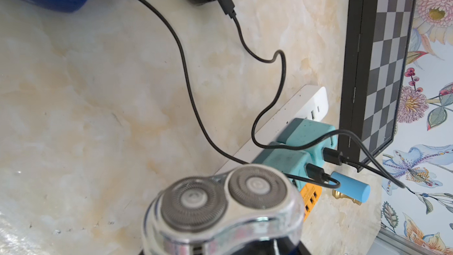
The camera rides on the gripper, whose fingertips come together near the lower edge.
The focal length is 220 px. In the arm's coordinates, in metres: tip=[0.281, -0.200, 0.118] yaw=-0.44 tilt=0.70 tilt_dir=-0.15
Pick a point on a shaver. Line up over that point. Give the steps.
Shaver: at (223, 224)
Going straight down, the gripper lands at: (141, 166)
Gap right in the image ≈ -0.015 m, ignoring height (the point only appears right of the landing spot because of the viewpoint)
Gap up in the image ≈ 0.033 m, ignoring height (the point only appears below the landing spot because of the viewpoint)
Image right, in the arm's axes = (cos(yaw), sin(yaw)) = (cos(-0.44), sin(-0.44)) = (0.905, -0.426)
Image up, in the arm's axes = (-sin(yaw), cos(yaw)) = (0.426, 0.905)
Move = gap right × image right + gap up × image up = -0.015 × (0.905, -0.426) + 0.033 × (0.426, 0.905) = (0.000, 0.036) m
New position = tip + move = (0.281, -0.200) + (0.000, 0.036) = (0.281, -0.164) m
Distance to move = √(0.000² + 0.036²) = 0.036 m
Already lined up (within 0.02 m)? 0.036 ≥ 0.02, so no
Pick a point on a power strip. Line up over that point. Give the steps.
Power strip: at (307, 104)
Going straight down, the gripper lands at: (141, 166)
Gap right in the image ≈ 0.187 m
Gap up in the image ≈ 0.028 m
Image right, in the arm's axes = (cos(yaw), sin(yaw)) = (cos(-0.44), sin(-0.44)) = (0.905, -0.426)
Image up, in the arm's axes = (-sin(yaw), cos(yaw)) = (0.426, 0.905)
Move = gap right × image right + gap up × image up = 0.187 × (0.905, -0.426) + 0.028 × (0.426, 0.905) = (0.181, -0.054) m
New position = tip + move = (0.281, -0.200) + (0.181, -0.054) = (0.462, -0.254) m
Distance to move = √(0.181² + (-0.054)²) = 0.189 m
Already lined up (within 0.02 m)? 0.189 ≥ 0.02, so no
